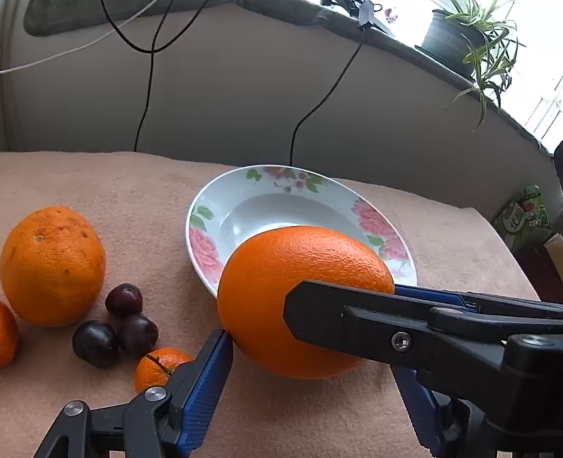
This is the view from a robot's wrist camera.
Work out which of the point at <128, 66> and the point at <361, 141> is closer to the camera. -> Going with the point at <128, 66>.
Work out which of the point at <444, 125> and the point at <140, 386> is closer to the camera. -> Going with the point at <140, 386>.
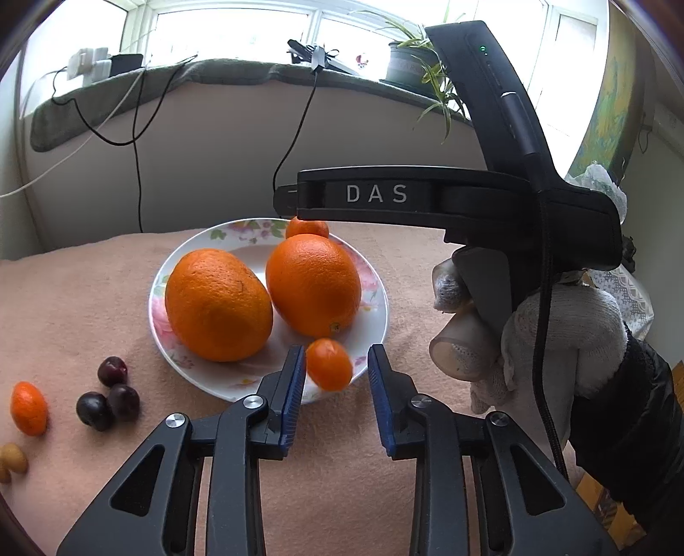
Work out which of the point at <229, 341> and the point at <141, 223> is closer to the camera. -> Going with the point at <229, 341>.
Work out which of the point at <465, 205> and the point at <320, 478> is closer to the camera. -> Going with the point at <465, 205>.
